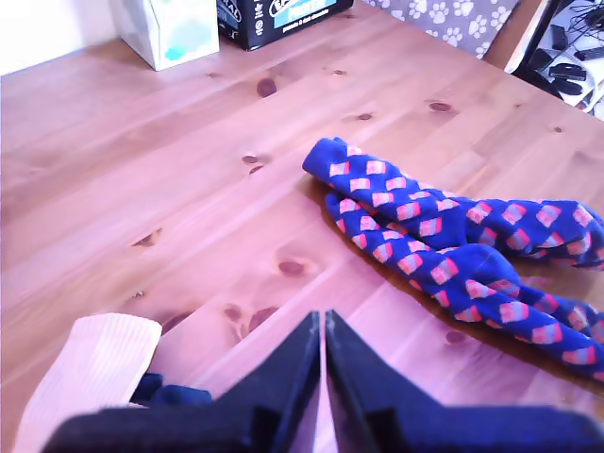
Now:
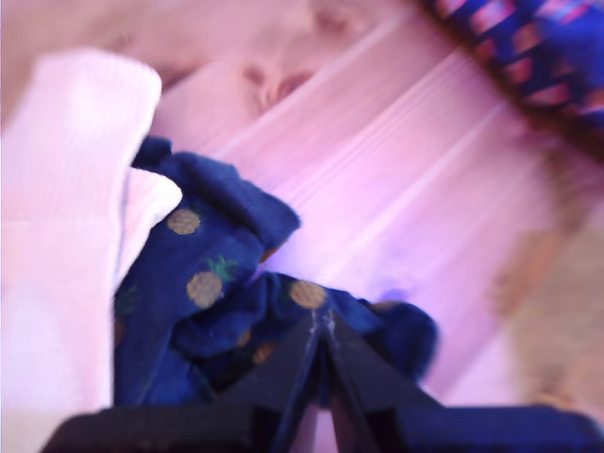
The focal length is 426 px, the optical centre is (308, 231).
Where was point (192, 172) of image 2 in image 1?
[175, 401]
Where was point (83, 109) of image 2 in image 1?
[102, 356]
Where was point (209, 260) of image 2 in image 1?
out of view
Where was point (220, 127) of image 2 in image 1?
[204, 356]
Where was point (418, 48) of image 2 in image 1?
[357, 282]
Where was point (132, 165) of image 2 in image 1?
[132, 398]
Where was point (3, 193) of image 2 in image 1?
[36, 428]
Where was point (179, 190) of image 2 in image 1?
hidden
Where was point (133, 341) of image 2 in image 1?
out of view
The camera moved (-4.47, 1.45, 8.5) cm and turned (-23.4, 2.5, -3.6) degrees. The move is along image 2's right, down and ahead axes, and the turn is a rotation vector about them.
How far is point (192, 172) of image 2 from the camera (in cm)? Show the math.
In image 1: (175, 401)
Lens distortion: small
With the camera's turn undone = (175, 401) rotated by (23.4, -2.5, 3.6) degrees = (159, 211)
Disparity in y = 211 - 172 = 39 px
Pixels from centre = 211 - 231 = -20 px
Depth = (focal length * move down - pixels from centre * move ahead) / disparity = (426 * 1.45 - (-20) * 8.5) / 39 = (617.7 - (-170)) / 39 = 787.7 / 39 = 20.2 cm
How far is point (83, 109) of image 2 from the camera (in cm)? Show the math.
In image 1: (102, 356)
Lens distortion: small
With the camera's turn undone = (102, 356) rotated by (23.4, -2.5, 3.6) degrees = (83, 166)
Disparity in y = 166 - 109 = 57 px
Pixels from centre = 166 - 231 = -65 px
Depth = (focal length * move down - pixels from centre * move ahead) / disparity = (426 * 1.45 - (-65) * 8.5) / 57 = (617.7 - (-552.5)) / 57 = 1170.2 / 57 = 20.5 cm
